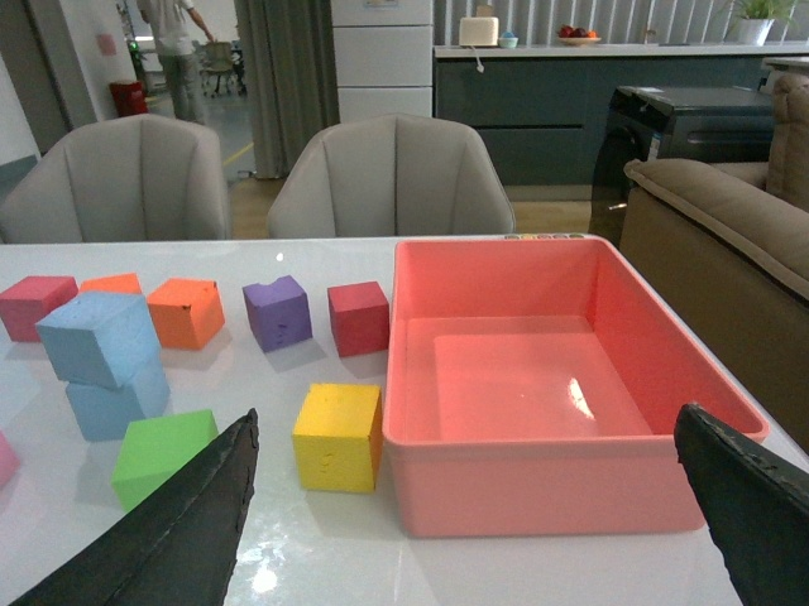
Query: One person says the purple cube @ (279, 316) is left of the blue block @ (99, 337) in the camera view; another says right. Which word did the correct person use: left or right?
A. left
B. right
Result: B
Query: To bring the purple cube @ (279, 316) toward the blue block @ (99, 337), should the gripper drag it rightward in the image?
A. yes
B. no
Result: B
